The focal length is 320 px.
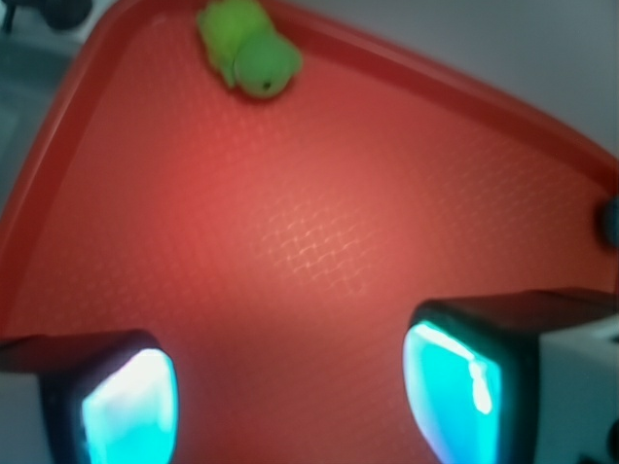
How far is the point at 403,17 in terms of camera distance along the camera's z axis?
0.665ft

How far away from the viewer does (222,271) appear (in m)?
0.181

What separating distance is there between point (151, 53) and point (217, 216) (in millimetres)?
113

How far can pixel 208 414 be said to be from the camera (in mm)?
170

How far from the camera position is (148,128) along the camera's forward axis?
0.607 feet

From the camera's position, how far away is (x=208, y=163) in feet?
0.613

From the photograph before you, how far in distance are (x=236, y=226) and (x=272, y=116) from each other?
0.071 meters

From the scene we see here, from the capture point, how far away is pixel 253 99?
19.4 cm

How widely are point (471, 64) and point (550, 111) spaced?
0.208ft

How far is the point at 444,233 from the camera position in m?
0.199

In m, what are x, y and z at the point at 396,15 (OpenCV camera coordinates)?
(0.056, -0.140, 0.202)

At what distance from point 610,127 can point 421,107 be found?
5.72 inches

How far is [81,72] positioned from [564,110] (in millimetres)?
312

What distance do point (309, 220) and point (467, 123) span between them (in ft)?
0.405

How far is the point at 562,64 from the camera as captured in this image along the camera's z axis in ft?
0.709

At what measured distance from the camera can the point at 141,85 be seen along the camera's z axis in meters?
0.187

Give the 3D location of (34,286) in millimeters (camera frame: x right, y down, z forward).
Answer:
(-157, 31, 166)

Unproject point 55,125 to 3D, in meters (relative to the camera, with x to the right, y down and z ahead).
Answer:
(-0.145, -0.061, 0.169)
